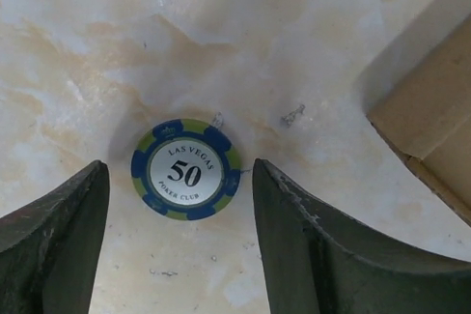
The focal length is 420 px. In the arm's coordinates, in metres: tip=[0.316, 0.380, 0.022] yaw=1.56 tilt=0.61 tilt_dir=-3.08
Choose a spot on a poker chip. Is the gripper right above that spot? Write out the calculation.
Poker chip: at (186, 173)
Where the gripper would land: (181, 164)
Gap right in the picture ≈ 0.002 m
Gap up in the picture ≈ -0.004 m
Picture right, in the arm's axes = (cos(yaw), sin(yaw)) = (cos(1.56), sin(1.56)) = (0.011, 1.000)
Picture up, in the arm's axes = (-sin(yaw), cos(yaw)) = (-1.000, 0.011)
Move = gap right * picture right + gap up * picture up = 0.002 * (0.011, 1.000) + (-0.004) * (-1.000, 0.011) = (0.004, 0.002) m
New position = tip + move = (0.316, 0.380) + (0.004, 0.002) = (0.320, 0.382) m
Distance to move = sqrt(0.004^2 + 0.002^2) = 0.004 m
Lined up (within 0.02 m)? 0.004 < 0.02, so yes
